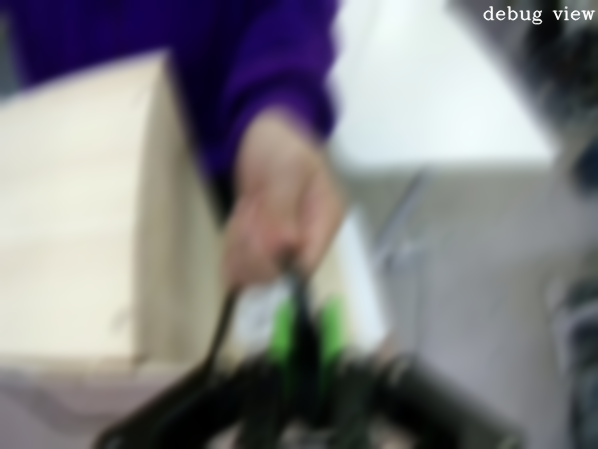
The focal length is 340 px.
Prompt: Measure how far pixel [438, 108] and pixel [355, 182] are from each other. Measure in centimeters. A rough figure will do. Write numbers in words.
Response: Ninety-three centimetres.

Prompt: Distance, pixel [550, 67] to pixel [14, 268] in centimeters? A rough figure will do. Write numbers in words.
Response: Three hundred sixty-five centimetres.

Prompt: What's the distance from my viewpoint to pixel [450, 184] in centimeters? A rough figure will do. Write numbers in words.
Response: One hundred sixty-four centimetres.

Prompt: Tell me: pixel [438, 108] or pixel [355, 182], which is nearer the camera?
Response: Pixel [438, 108].

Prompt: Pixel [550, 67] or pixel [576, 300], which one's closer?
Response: Pixel [576, 300].

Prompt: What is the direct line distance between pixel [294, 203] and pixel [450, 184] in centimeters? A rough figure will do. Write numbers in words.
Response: One hundred sixty-five centimetres.

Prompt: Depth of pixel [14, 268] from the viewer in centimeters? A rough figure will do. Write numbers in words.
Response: Fourteen centimetres.

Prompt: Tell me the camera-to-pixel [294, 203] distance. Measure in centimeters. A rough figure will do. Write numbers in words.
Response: Twenty-one centimetres.

